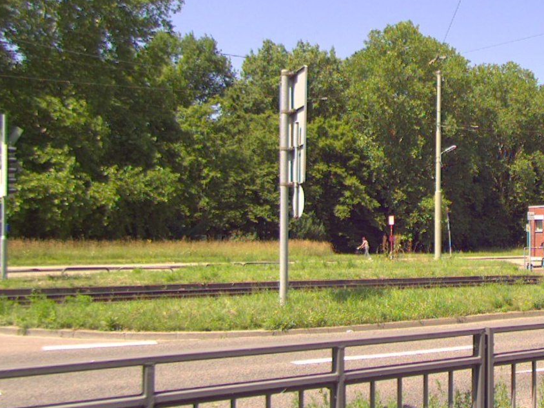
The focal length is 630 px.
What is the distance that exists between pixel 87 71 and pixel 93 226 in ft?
36.4

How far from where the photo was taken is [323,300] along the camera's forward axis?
12.1m

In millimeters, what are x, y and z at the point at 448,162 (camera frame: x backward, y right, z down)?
(-62746, 17836, -4093)

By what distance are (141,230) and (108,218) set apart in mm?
3064

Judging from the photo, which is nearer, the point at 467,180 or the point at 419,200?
the point at 419,200

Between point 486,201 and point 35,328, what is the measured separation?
69.4 metres

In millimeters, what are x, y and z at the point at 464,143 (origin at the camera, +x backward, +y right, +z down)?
(-69644, 21638, -6700)

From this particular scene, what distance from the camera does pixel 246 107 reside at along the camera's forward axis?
214 feet

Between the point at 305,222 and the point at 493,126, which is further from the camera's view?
the point at 493,126

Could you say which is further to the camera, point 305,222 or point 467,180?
point 467,180

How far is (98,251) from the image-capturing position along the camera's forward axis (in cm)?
3442

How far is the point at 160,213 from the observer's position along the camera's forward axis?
48.8 meters

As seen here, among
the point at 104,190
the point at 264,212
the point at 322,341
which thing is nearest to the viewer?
the point at 322,341

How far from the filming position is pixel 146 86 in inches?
1965

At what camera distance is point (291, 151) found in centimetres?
1216

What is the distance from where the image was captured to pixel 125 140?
46544 mm

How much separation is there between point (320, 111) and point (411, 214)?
14290 mm

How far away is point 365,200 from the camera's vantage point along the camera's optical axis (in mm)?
54913

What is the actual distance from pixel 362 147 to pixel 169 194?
2070cm

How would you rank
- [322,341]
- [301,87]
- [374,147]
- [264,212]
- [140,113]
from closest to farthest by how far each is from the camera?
1. [322,341]
2. [301,87]
3. [140,113]
4. [264,212]
5. [374,147]

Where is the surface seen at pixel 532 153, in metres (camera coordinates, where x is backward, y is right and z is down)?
(-69.54, 29.83, -5.83)

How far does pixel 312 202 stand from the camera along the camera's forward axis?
59527 mm

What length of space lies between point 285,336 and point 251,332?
1.81ft
